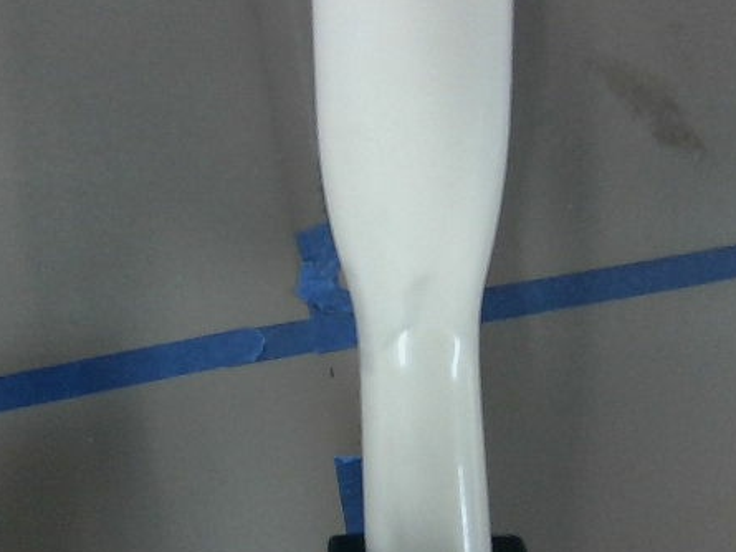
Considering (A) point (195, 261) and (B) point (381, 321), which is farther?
(A) point (195, 261)

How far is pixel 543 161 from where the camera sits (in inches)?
8.86

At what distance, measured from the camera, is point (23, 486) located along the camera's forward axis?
21.4 cm

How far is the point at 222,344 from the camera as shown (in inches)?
8.56

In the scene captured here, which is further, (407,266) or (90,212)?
(90,212)

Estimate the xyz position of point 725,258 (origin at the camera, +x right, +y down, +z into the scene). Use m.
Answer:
(0.107, -0.005, 0.231)

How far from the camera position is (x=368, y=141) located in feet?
0.455

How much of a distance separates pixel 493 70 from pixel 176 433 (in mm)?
136

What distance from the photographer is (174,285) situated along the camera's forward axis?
216 millimetres

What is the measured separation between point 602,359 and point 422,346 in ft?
0.360

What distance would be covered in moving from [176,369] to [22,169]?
0.069 metres

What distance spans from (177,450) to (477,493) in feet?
0.360

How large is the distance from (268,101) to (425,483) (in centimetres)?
12.4

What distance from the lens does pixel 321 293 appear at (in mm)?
219

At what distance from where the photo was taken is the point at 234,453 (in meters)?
0.219

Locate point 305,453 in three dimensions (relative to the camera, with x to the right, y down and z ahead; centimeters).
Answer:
(-1.8, 5.2, 22.1)

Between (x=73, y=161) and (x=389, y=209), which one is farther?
(x=73, y=161)

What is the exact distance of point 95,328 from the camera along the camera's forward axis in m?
0.214

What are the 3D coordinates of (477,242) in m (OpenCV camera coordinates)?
(0.020, -0.006, 0.142)

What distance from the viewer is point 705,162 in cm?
23.0
